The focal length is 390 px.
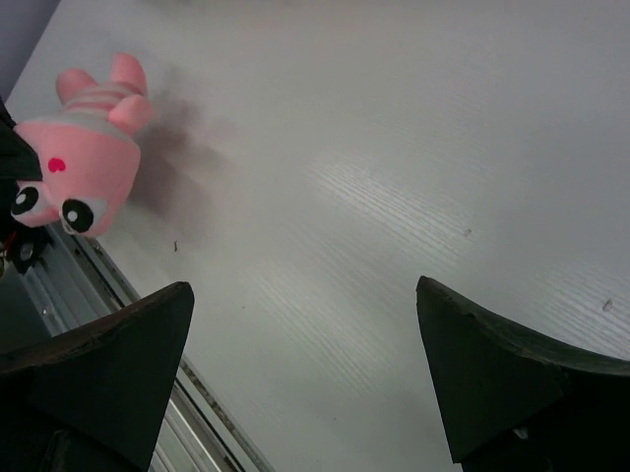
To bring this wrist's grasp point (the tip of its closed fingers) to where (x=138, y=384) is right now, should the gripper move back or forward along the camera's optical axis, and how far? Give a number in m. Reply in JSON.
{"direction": "back", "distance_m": 0.045}

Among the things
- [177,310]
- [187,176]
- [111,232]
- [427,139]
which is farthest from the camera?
[111,232]

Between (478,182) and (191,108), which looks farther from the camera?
(191,108)

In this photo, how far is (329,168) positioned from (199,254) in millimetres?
160

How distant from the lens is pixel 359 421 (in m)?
0.283

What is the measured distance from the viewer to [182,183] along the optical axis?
1.399 ft

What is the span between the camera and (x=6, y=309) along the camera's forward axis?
1.802 feet

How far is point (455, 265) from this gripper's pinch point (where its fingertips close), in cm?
16.1

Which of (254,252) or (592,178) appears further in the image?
(254,252)

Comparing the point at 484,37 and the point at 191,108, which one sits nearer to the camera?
the point at 484,37

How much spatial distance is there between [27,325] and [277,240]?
0.407 metres

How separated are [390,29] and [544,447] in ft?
1.148

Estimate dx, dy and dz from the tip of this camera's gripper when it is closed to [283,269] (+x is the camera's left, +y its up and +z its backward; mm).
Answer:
(24, -8, -192)

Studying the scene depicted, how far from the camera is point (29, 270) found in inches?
21.29

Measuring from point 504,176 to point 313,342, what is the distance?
0.189 meters

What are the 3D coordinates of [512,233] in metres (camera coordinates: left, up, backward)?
(-0.131, 0.004, -0.260)

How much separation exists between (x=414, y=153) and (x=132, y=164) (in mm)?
253

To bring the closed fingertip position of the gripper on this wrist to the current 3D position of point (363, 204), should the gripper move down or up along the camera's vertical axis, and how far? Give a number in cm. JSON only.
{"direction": "up", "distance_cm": 4.7}

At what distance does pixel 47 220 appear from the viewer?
358mm

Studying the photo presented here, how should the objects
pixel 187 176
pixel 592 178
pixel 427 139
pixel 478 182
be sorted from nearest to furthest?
pixel 592 178 → pixel 478 182 → pixel 427 139 → pixel 187 176

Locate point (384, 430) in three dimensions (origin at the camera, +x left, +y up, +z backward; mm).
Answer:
(-48, -135, -273)

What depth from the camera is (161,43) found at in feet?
1.643

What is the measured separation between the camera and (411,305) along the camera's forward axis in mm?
282

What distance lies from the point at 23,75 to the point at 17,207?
0.491 metres

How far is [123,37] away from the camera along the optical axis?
1.801ft

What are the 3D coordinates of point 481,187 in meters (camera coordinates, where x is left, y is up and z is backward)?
(-0.117, 0.037, -0.275)

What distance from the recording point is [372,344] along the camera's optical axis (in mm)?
290
